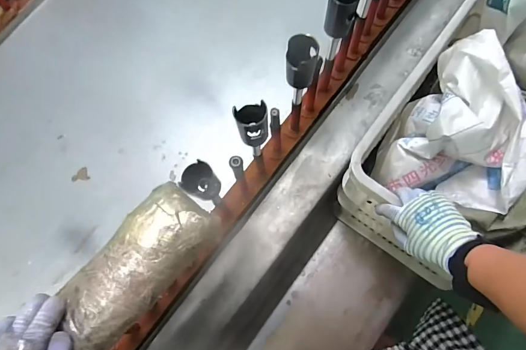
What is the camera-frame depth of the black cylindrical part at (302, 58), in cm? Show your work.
Edge pixels: (301, 34), (301, 89)
Physical span across the view ≈ 7.8 cm
Span in the image = 89 - 34 = 55 px
Focal length ≈ 340 px
Depth = focal length × physical span / span in the image = 340 × 7.8 / 55 = 48.2 cm
